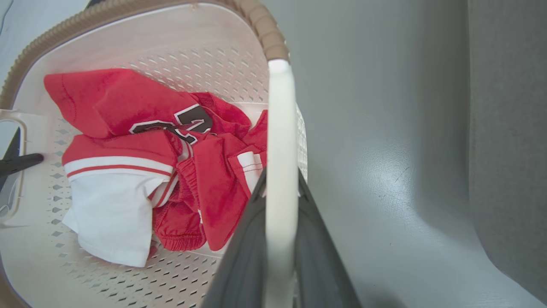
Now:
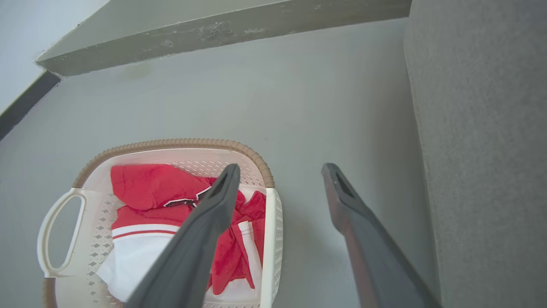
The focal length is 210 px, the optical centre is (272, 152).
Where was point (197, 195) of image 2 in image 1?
[176, 115]
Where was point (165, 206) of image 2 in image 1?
[131, 132]
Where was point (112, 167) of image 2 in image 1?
[45, 77]
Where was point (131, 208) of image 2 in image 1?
[86, 137]
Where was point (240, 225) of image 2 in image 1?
[240, 157]
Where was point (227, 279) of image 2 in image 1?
[227, 233]
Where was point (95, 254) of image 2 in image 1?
[56, 198]
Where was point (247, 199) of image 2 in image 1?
[253, 123]
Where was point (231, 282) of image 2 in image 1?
[232, 235]
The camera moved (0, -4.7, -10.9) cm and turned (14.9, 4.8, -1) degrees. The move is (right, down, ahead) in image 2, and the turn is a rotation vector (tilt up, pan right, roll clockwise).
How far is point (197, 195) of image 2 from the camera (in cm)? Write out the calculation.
Same point in image 1: (176, 115)
Lens distortion: small
With the camera's turn undone = (176, 115) rotated by (-14.9, -4.8, 1) degrees = (155, 168)
Parallax in x = 155 - 197 = -42 px
Pixels from centre = 155 - 272 = -117 px
Depth = (focal length × move right - pixels from centre × move ahead) / parallax = (210 × 0 - (-117) × (-10.9)) / (-42) = (0 - 1275.3) / (-42) = -1275.3 / (-42) = 30.4 cm
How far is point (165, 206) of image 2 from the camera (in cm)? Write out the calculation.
Same point in image 1: (131, 132)
Lens distortion: small
With the camera's turn undone = (131, 132) rotated by (-14.9, -4.8, 1) degrees = (103, 185)
Parallax in x = 103 - 165 = -62 px
Pixels from centre = 103 - 272 = -169 px
Depth = (focal length × move right - pixels from centre × move ahead) / parallax = (210 × 0 - (-169) × (-10.9)) / (-62) = (0 - 1842.1) / (-62) = -1842.1 / (-62) = 29.7 cm
